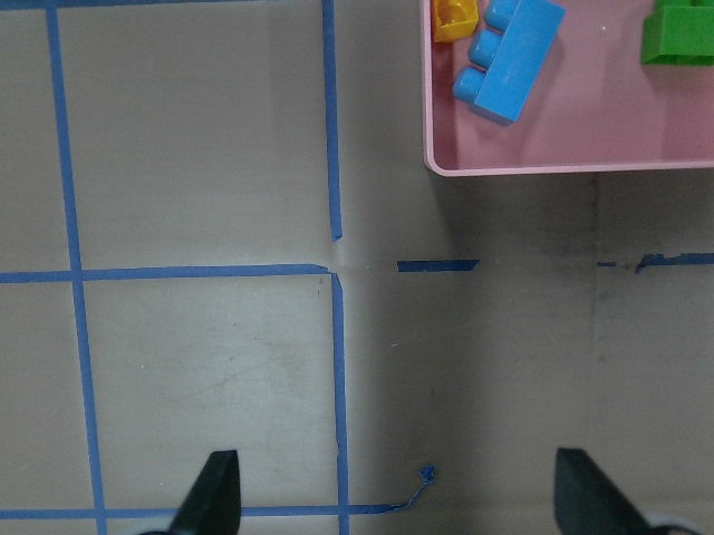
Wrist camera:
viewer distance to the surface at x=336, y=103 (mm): 444
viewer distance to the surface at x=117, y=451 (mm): 498
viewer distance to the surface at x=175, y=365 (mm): 484
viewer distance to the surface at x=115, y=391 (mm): 488
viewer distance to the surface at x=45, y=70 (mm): 440
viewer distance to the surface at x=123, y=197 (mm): 460
